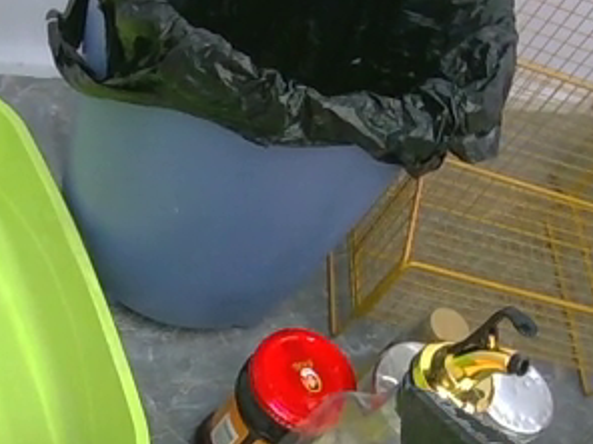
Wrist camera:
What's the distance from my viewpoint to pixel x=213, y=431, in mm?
The camera is 501mm from pixel x=213, y=431.
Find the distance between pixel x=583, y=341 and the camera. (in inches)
The depth is 30.4in.
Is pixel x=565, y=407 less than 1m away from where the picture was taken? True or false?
true
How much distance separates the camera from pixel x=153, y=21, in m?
Around 0.371m.
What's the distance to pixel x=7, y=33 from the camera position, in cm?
Approximately 69.9cm.
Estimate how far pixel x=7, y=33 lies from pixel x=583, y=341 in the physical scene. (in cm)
Somewhere around 60.5cm.
